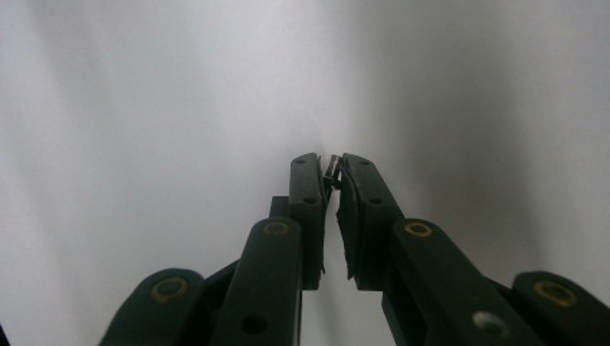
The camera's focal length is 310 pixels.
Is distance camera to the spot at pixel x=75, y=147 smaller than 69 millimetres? no
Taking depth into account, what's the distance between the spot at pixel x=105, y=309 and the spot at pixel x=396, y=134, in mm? 137 millimetres
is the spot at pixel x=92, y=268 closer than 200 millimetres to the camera yes
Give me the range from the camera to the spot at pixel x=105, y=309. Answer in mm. 128 millimetres
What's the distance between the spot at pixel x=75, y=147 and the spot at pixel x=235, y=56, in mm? 72 millimetres
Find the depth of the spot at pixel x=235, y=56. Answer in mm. 117 millimetres
